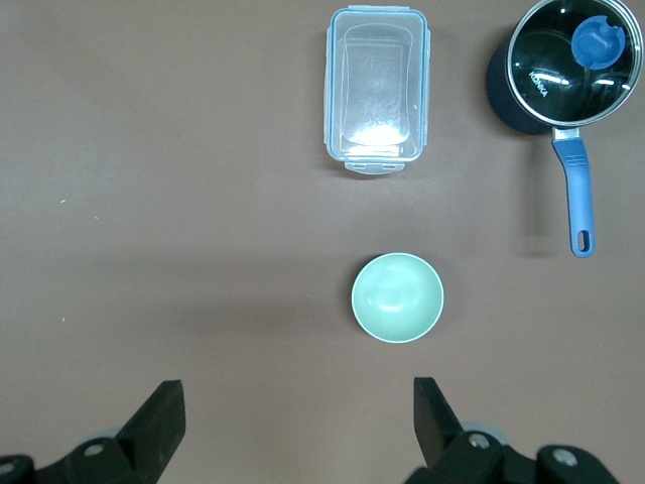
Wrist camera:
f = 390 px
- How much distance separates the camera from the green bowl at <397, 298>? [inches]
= 24.0
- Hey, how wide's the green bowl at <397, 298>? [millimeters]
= 138
